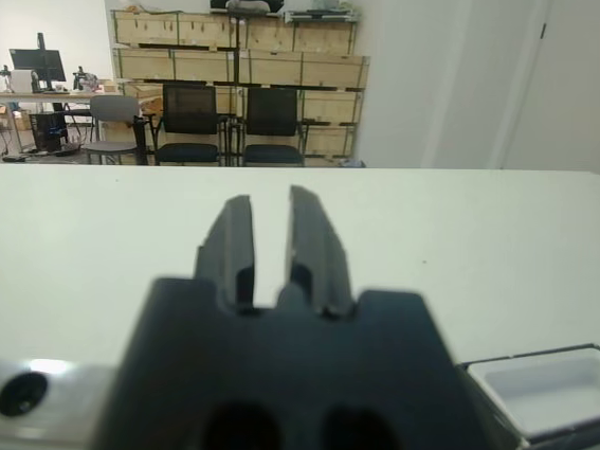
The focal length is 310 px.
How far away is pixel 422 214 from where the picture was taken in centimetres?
46.6

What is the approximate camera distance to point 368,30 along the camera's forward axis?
95.48 inches

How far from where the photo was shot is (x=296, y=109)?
2349mm

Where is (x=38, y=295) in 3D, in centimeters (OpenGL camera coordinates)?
(-21.3, -5.8, -23.3)

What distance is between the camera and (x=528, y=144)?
6.168ft

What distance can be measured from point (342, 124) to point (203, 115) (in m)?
1.098

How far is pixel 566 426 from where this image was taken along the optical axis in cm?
15.7

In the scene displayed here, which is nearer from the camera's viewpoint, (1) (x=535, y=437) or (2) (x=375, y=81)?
(1) (x=535, y=437)

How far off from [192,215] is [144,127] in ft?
6.729

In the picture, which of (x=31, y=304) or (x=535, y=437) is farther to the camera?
(x=31, y=304)

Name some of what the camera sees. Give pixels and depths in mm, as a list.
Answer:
- monitor [28, 67]: 2547 mm

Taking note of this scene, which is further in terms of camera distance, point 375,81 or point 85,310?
point 375,81

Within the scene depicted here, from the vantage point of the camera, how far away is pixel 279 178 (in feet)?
1.942

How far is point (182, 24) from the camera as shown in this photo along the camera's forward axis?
2.355 m

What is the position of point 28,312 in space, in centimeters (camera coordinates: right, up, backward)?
(-20.6, -6.7, -21.5)

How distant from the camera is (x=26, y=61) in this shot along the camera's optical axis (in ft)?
8.307

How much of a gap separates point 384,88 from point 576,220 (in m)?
2.142

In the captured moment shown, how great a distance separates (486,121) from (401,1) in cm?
98.4
